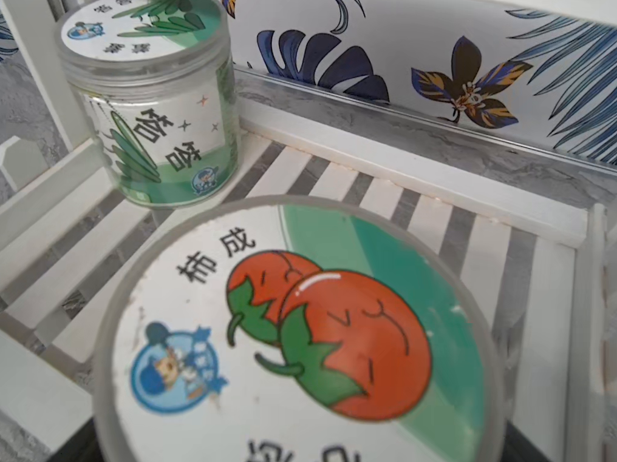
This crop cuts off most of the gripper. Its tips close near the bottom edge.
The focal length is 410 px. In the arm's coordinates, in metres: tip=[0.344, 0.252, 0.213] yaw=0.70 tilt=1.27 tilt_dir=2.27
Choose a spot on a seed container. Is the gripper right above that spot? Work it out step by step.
Seed container: at (297, 366)
Where the gripper would land: (302, 431)
Offset right in the picture ≈ -0.001 m
Offset up in the picture ≈ -0.003 m
Picture right, in the arm's axes = (cos(yaw), sin(yaw)) = (cos(0.70), sin(0.70)) = (0.765, 0.644)
Picture up, in the arm's axes = (-sin(yaw), cos(yaw)) = (-0.644, 0.765)
Move = offset right × picture right + offset up × picture up = -0.001 × (0.765, 0.644) + (-0.003) × (-0.644, 0.765) = (0.001, -0.003) m
New position = tip + move = (0.344, 0.252) + (0.001, -0.003) = (0.345, 0.249) m
Length of the move = √(0.001² + (-0.003)²) = 0.003 m
Lined up (within 0.02 m)? 0.003 < 0.02, so yes
